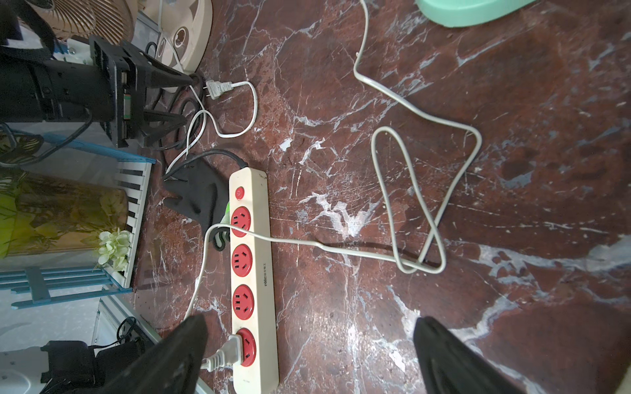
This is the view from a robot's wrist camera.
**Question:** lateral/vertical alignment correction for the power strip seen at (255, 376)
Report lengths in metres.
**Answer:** 0.06 meters to the left; 0.18 meters down

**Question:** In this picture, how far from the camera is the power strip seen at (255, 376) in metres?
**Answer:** 0.24 meters

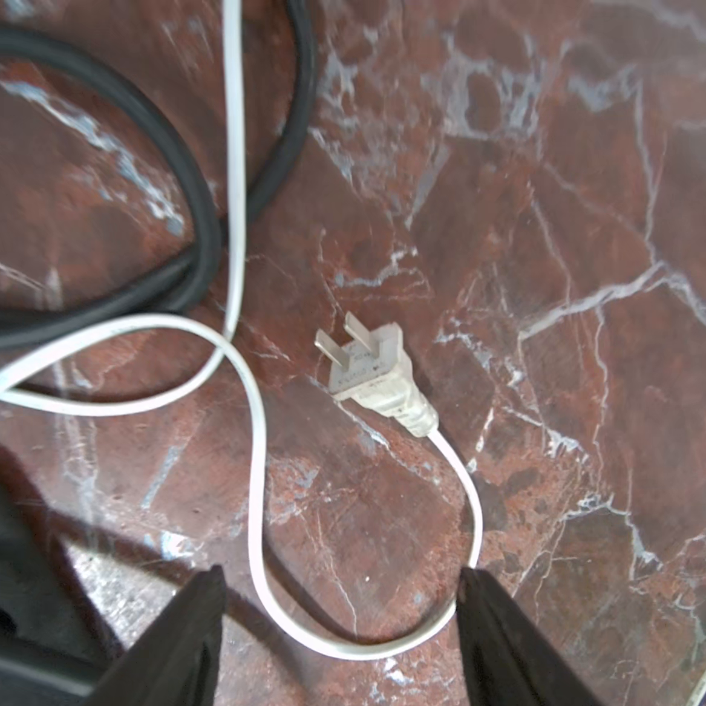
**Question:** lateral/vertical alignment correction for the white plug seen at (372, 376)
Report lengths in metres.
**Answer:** 0.01 meters to the right; 0.02 meters up

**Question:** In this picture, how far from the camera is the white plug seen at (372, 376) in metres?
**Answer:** 0.13 meters

